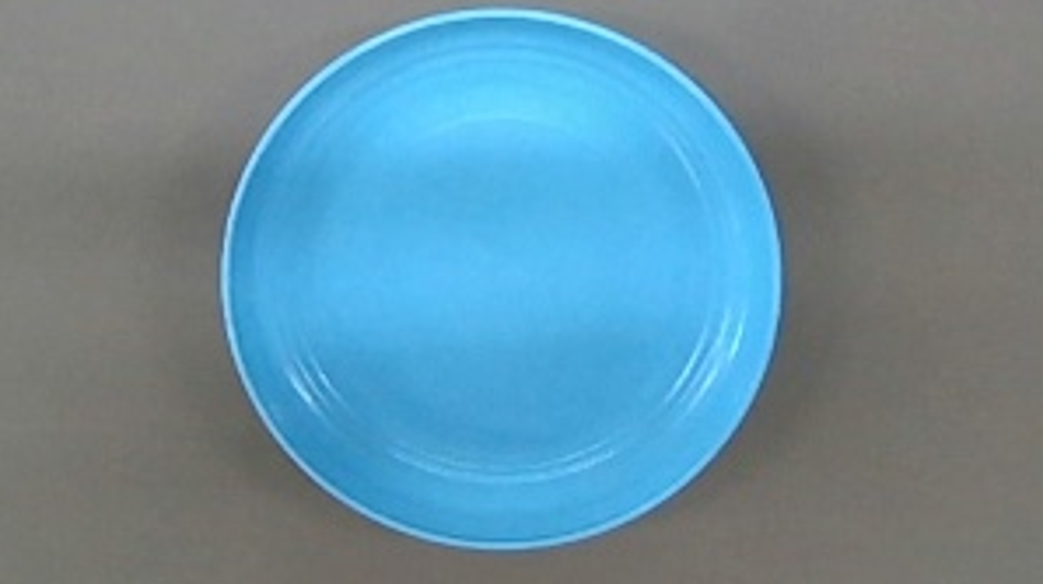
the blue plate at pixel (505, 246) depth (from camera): 50cm
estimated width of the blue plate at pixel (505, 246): 20cm
